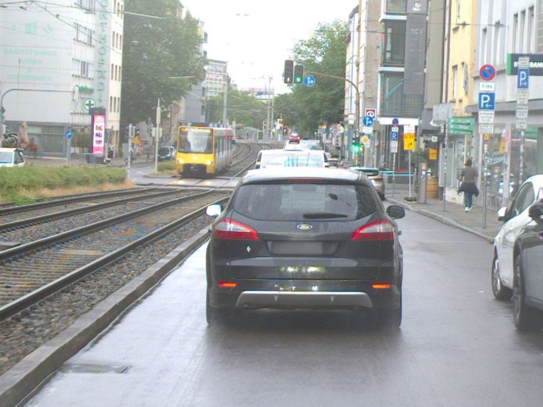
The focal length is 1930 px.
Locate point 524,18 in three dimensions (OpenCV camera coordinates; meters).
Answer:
(7.84, -5.70, 59.83)

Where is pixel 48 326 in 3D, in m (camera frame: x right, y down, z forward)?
(-1.97, 1.08, 17.09)

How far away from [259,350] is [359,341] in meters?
1.10

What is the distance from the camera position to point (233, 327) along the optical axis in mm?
17138

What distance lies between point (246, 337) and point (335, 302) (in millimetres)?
823

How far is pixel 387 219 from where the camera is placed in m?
16.6

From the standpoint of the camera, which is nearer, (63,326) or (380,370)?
(380,370)

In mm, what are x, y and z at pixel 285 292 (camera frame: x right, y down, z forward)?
(116, 759, 16595)

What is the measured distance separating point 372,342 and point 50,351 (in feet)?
10.6

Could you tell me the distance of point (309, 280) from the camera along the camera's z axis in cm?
1658

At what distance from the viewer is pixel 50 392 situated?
12.5 m

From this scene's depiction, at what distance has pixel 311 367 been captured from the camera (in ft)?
47.7

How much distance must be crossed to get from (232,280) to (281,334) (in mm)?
646

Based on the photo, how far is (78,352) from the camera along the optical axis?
48.1 ft

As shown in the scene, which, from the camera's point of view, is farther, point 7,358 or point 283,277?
point 283,277

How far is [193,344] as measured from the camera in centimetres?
1658

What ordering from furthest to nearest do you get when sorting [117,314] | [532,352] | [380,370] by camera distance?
[117,314], [532,352], [380,370]

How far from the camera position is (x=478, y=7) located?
75315mm

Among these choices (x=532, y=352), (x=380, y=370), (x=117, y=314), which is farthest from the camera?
(x=117, y=314)

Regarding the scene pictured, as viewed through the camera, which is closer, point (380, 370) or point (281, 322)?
point (380, 370)

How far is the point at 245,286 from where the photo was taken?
16.7 meters

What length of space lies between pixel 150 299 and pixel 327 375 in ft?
23.3

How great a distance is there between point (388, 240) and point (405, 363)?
196 centimetres
